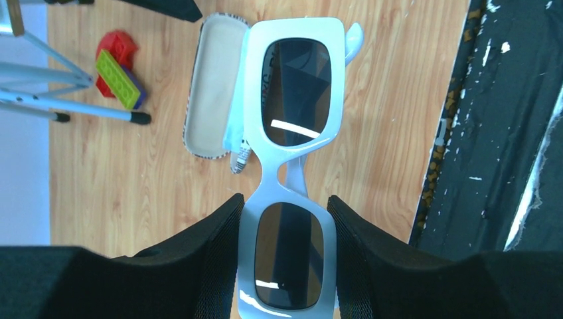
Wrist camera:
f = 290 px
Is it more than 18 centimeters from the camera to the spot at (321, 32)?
Nope
